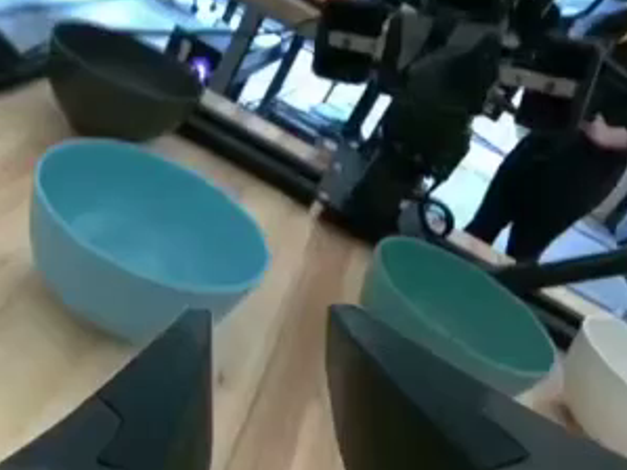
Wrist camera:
<question>Pick the farther one: the spot at column 323, row 217 or the sky-blue bowl at column 145, row 233.</question>
<answer>Probably the spot at column 323, row 217.</answer>
<question>What depth would a depth sensor at the camera report for the spot at column 177, row 311? Answer in cm. A rough figure will do.</question>
<answer>Roughly 36 cm from the viewpoint.</answer>
<question>Would you say the spot at column 303, row 349 lies more than 80 cm from where the camera is? (Y/N)</question>
<answer>N</answer>
<question>Find the difference in distance from the camera, the spot at column 149, row 59 versus the spot at column 61, row 74. Answer in cm. A rough figure will do.</question>
<answer>Something like 13 cm.</answer>
<question>Tell me which of the spot at column 296, row 263 and the spot at column 311, row 420 is more distant from the lens.</question>
<answer>The spot at column 296, row 263, it's more distant.</answer>
<question>What distance separates the spot at column 303, row 349 from the sky-blue bowl at column 145, row 233? Answer in cm. A rough figure will do.</question>
<answer>Close to 14 cm.</answer>
<question>Say how far the spot at column 61, row 74 is from the spot at column 323, row 217. Answer in cm. A rough figure will do.</question>
<answer>My estimate is 30 cm.</answer>
